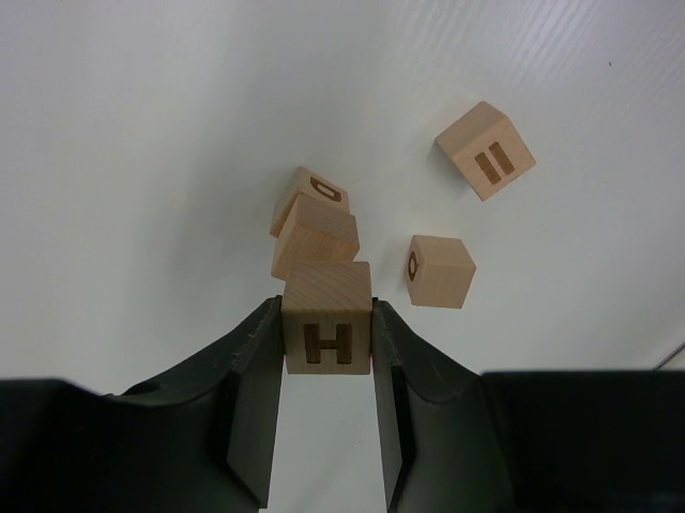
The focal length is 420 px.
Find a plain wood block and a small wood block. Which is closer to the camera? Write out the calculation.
Plain wood block: pixel (317, 232), depth: about 17.2 cm
Small wood block: pixel (326, 305), depth: about 13.4 cm
Compare the depths: 13.4 < 17.2
Closer: small wood block
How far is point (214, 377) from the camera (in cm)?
7.9
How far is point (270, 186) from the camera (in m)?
0.223
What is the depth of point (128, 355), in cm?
28.2
